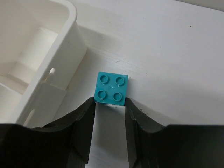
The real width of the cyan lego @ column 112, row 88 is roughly 1.2 inches.
